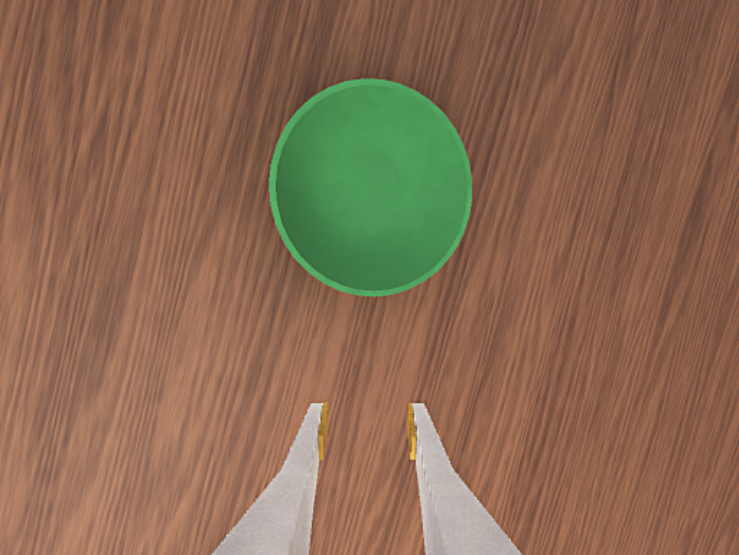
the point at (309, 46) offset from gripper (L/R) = left by 30 mm
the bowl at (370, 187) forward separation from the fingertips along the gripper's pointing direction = 88 mm
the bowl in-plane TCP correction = right by 1 mm, then up by 83 mm
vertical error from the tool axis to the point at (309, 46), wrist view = up by 154 mm
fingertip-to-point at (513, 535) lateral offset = right by 104 mm
